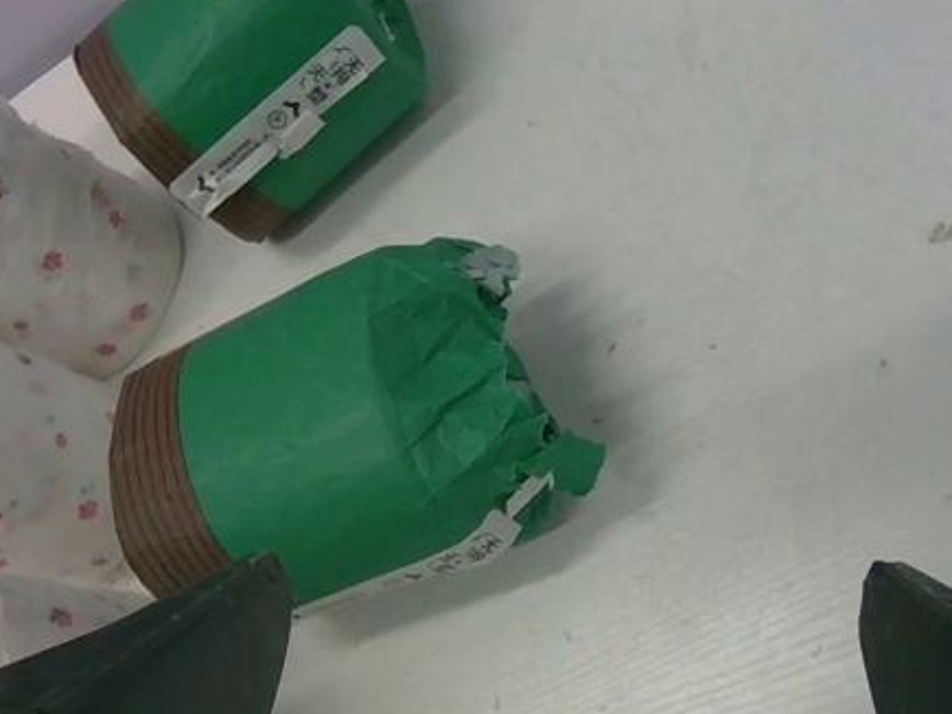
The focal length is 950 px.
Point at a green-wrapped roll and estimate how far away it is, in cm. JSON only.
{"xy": [342, 441], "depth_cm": 30.3}
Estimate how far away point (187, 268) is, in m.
0.497
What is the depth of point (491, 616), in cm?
37.5
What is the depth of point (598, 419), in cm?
37.7
